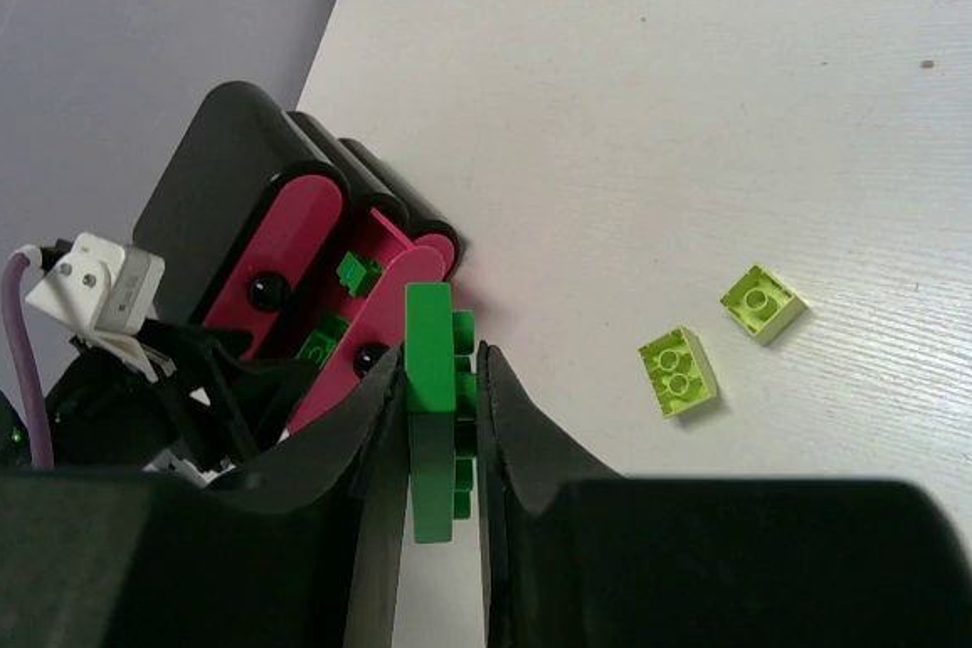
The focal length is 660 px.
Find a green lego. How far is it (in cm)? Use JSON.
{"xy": [760, 302], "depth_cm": 37.9}
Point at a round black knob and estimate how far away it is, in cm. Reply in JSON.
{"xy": [269, 290], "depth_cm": 46.7}
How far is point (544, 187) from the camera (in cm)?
53.3
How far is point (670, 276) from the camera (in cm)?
43.5
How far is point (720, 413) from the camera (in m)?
0.387
